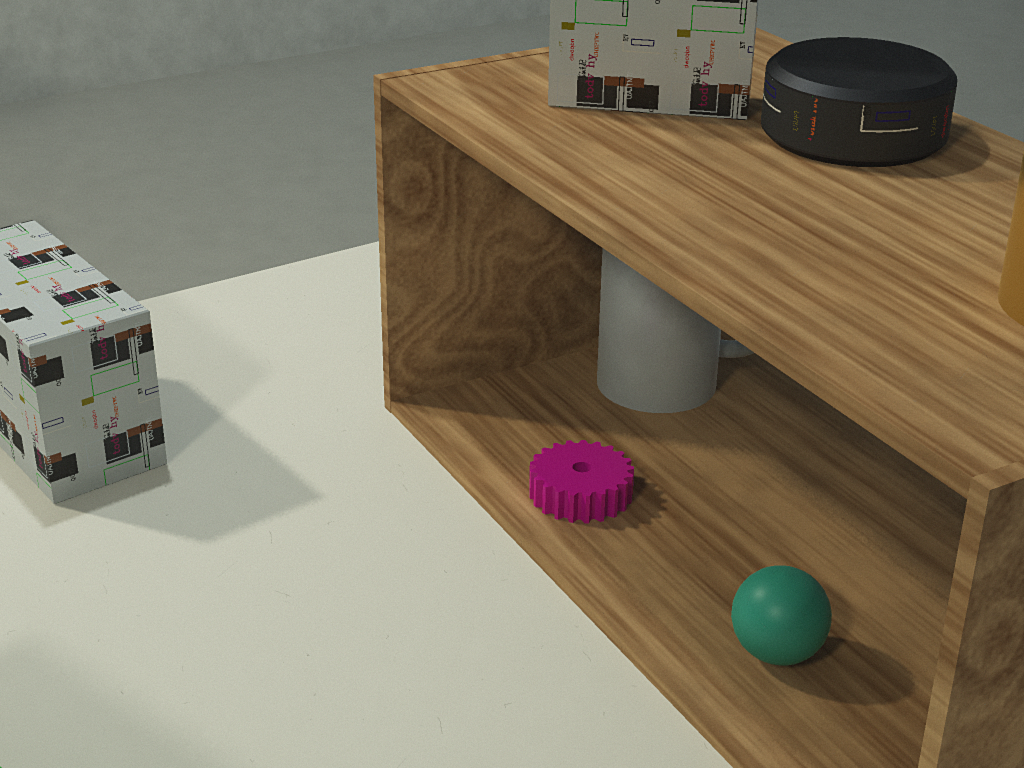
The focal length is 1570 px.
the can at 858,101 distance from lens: 672 millimetres.
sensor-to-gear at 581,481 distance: 778 millimetres.
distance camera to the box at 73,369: 773 millimetres.
